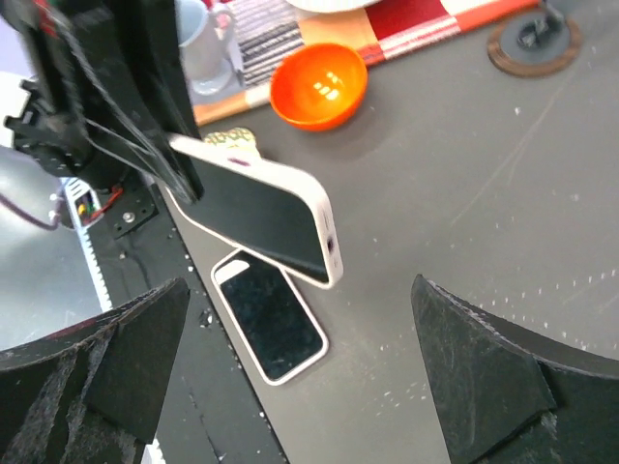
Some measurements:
[request] How far ahead of your fingertips is the round-based stand at pixel column 523, row 53, counting only the way the gripper faces?
A: 13.6 inches
B: 26.6 inches
C: 37.3 inches
D: 19.0 inches
[reply] A
[request] how much do we shift the wrist sideways to center the fingers on the white mug at pixel column 207, row 67
A: 5.1 inches to the left
B: 5.1 inches to the right
[reply] A
[request] In gripper-forward terms, how far away is the white mug at pixel column 207, row 67 from the tips?
A: 16.2 inches
B: 8.8 inches
[reply] A
[request] From the tips of the fingers, how far forward along the approach axis is the phone at pixel column 284, row 338?
A: 3.5 inches
B: 5.7 inches
[reply] A
